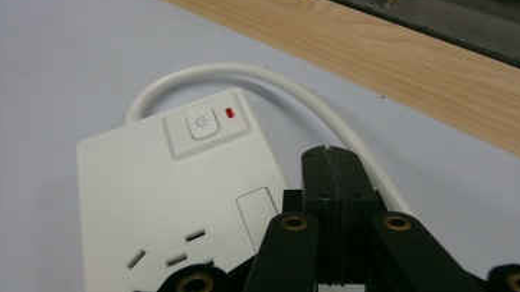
Q1. What's the depth to the switch at (202,121), in m? Use a full sentence.
A1. The image puts the switch at (202,121) at a depth of 0.149m.

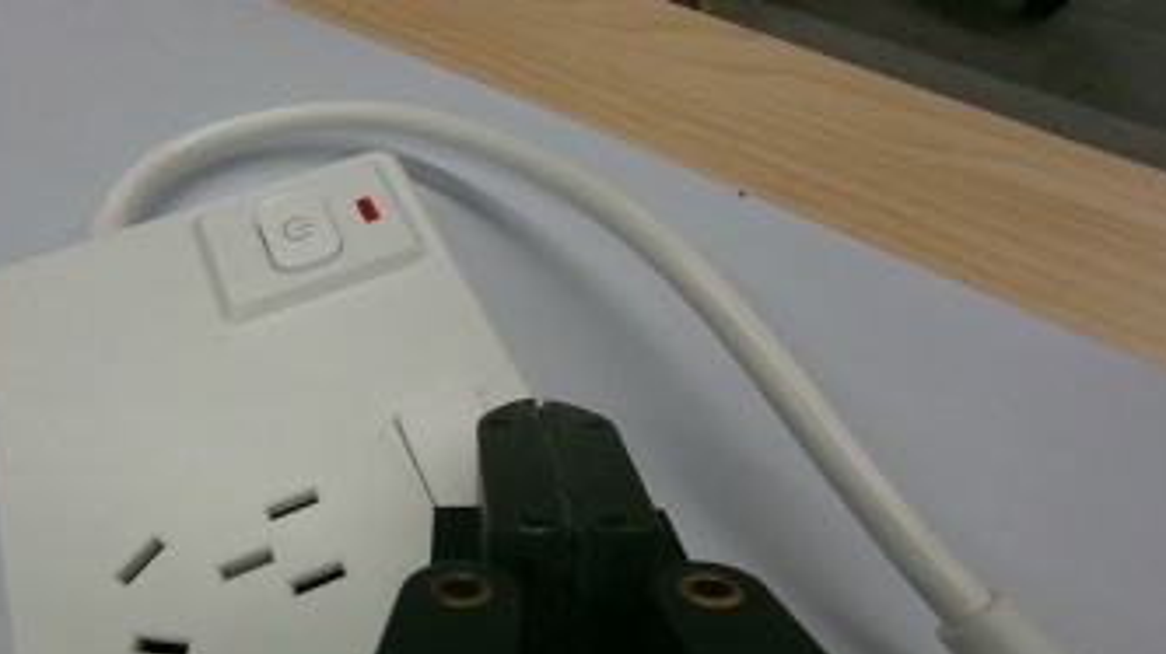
Q2. What's the depth to the square push button at (299,236), in m? Use a full sentence.
A2. The image puts the square push button at (299,236) at a depth of 0.139m.

